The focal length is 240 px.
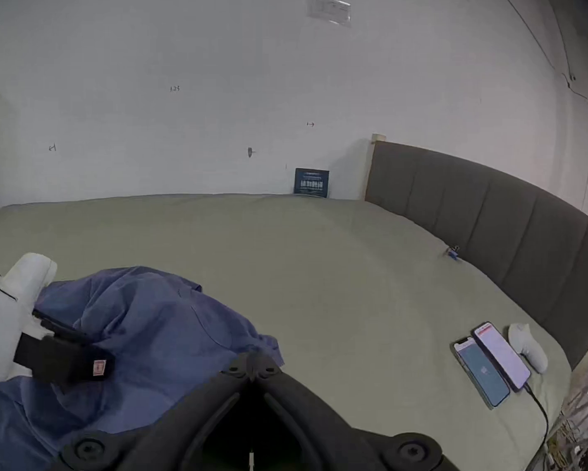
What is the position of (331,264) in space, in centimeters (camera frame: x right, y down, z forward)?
(8.3, 6.2, 50.8)

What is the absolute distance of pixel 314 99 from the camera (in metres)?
0.975

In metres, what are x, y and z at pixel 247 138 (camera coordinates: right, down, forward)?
(-0.191, -0.425, 0.962)

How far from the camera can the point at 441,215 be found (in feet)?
2.269

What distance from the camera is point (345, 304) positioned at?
0.392 m

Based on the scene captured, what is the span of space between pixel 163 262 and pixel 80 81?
999 millimetres

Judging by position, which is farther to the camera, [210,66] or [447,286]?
[210,66]

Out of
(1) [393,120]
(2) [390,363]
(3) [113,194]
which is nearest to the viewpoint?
(2) [390,363]

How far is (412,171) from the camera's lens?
0.823 metres

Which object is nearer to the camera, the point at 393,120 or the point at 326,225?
the point at 326,225

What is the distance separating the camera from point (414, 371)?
277mm

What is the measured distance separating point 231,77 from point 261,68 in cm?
13.5

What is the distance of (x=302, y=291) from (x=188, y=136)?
2.735ft

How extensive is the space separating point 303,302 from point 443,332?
0.263 m

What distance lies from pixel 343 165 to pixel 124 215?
992mm

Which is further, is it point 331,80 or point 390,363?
point 331,80

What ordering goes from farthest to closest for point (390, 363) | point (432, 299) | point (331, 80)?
point (331, 80) > point (432, 299) > point (390, 363)

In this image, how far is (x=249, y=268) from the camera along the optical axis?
455 mm

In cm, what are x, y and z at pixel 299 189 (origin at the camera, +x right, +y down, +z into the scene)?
(3.0, -22.3, 113.0)

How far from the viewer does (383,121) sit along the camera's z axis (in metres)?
1.113

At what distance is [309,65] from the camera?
899 millimetres

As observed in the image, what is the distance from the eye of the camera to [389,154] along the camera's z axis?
0.959 metres

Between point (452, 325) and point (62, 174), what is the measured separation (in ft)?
4.883
